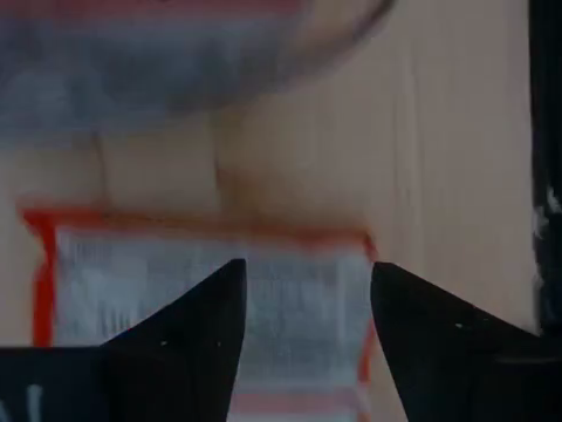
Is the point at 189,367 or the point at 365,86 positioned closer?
the point at 189,367

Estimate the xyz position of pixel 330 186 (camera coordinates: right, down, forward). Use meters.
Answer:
(0.023, -0.011, 0.179)

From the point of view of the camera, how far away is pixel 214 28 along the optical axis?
0.16 meters

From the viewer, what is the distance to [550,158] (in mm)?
193

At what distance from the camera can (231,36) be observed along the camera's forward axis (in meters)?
0.17

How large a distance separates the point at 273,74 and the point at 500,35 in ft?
0.37

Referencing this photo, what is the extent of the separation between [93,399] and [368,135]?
165 millimetres

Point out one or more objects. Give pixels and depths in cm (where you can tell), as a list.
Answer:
- red-edged silver ramen packet [289,292]
- worktop [453,176]: 18.7 cm

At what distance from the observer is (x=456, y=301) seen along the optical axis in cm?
7.8

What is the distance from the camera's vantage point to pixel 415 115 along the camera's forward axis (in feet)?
0.59

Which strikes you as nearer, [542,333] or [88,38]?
[88,38]

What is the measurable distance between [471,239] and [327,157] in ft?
0.28

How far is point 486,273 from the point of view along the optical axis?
0.642 ft

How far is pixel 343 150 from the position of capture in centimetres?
17.8

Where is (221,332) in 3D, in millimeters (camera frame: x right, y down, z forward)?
(-12, 24, 75)

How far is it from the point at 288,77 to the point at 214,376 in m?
0.14

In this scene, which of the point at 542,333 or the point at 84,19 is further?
the point at 542,333

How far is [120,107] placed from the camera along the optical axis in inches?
6.38
